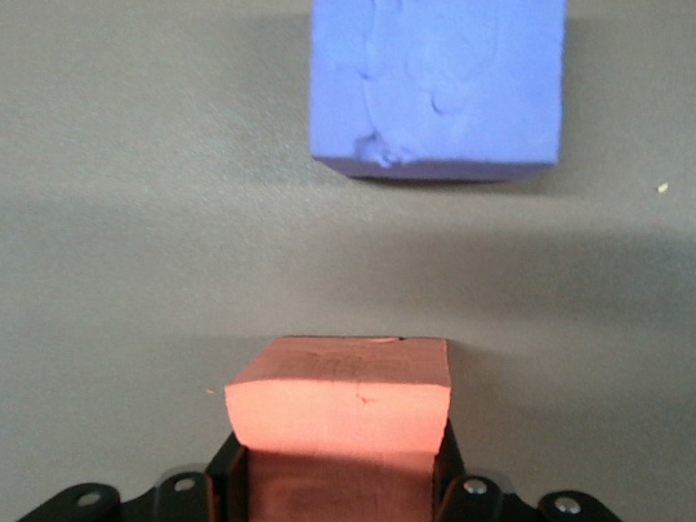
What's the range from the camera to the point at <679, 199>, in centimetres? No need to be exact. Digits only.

17

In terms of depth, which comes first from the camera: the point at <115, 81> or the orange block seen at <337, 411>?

orange block seen at <337, 411>

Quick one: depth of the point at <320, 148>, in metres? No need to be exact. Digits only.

0.13

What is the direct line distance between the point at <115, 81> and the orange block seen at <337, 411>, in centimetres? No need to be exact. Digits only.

15

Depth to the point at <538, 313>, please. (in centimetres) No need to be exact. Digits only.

18

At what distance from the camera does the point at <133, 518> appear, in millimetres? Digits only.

110

